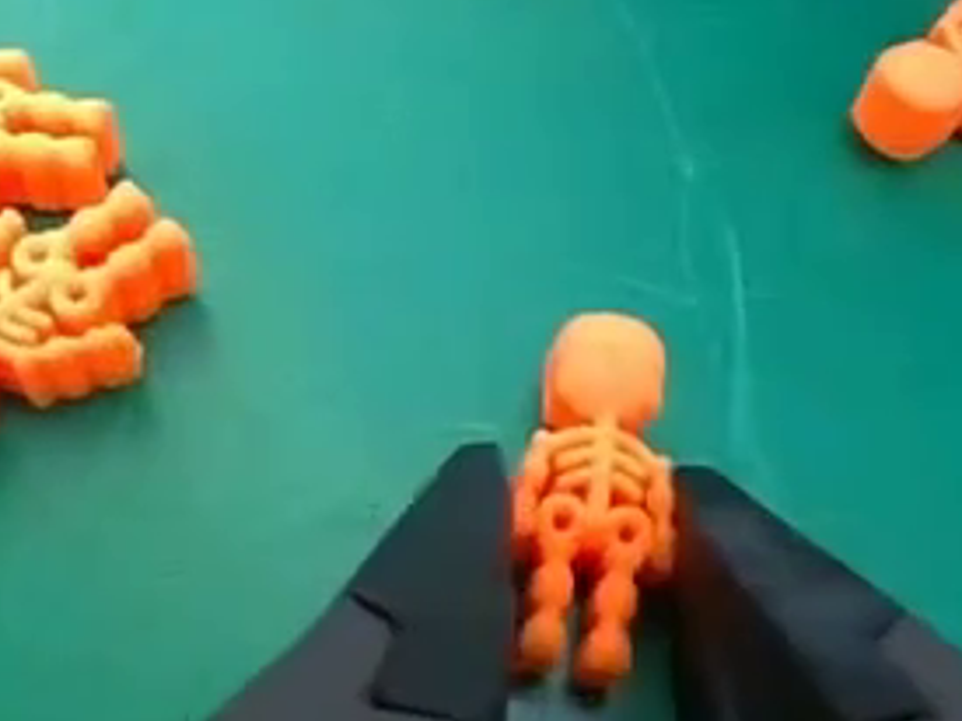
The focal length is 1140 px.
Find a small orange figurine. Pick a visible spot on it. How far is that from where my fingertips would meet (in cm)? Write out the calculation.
Where the fingertips would meet: at (583, 519), depth ≈ 10.9 cm
Small orange figurine: at (596, 477), depth ≈ 9.5 cm
Ahead = object depth − fingertip depth = 9.5 − 10.9 = -1.4 cm
Right of the fingertips ≈ 0.0 cm
Down from the fingertips ≈ -0.6 cm
Distance = √(ahead² + right² + down²) = √((-1.4)² + 0.0² + (-0.6)²) = 1.5 cm
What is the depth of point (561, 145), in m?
0.129
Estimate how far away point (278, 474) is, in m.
0.102
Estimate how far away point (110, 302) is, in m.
0.102
